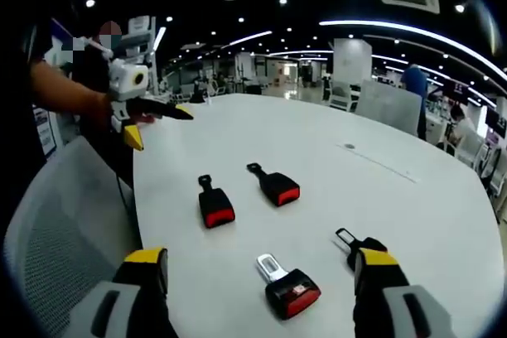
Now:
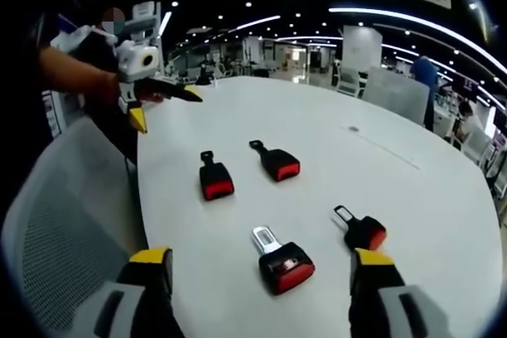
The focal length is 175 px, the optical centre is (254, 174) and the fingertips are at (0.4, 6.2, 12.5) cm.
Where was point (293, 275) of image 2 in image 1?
[300, 301]
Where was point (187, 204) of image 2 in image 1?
[188, 230]
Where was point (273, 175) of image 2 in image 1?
[273, 200]
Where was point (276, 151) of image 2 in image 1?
[275, 174]
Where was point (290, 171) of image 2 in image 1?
[290, 196]
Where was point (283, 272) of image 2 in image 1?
[291, 299]
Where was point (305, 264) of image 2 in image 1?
[311, 290]
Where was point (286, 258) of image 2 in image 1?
[293, 285]
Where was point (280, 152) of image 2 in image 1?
[279, 175]
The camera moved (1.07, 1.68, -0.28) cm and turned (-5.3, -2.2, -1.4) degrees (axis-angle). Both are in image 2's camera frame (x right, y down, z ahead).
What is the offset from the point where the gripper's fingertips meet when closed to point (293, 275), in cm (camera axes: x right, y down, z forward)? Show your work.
In image 1: (300, 301)
Lens distortion: too large to triangulate
Depth by eye ≈ 15.3 cm
Right of the camera ≈ 4.0 cm
Down from the camera ≈ 10.2 cm
From the fingertips = (right, down, depth) - fingertips = (4.0, 10.2, 15.3) - (0.4, 6.2, 12.5) = (3.6, 4.0, 2.8) cm
Is that point where the fingertips would close? no
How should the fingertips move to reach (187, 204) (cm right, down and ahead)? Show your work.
In image 1: (188, 230)
Lens distortion: small
With the camera's turn undone = (188, 230) rotated by (5.3, 2.2, 1.4) degrees = (196, 211)
Disparity in x = 196 - 187 = 9 px, too small to triangulate
Depth by eye ≈ 26.5 cm
Right of the camera ≈ -10.8 cm
Down from the camera ≈ 4.8 cm
From the fingertips = (right, down, depth) - fingertips = (-10.8, 4.8, 26.5) - (0.4, 6.2, 12.5) = (-11.2, -1.4, 14.0) cm
Is that point where the fingertips would close? no
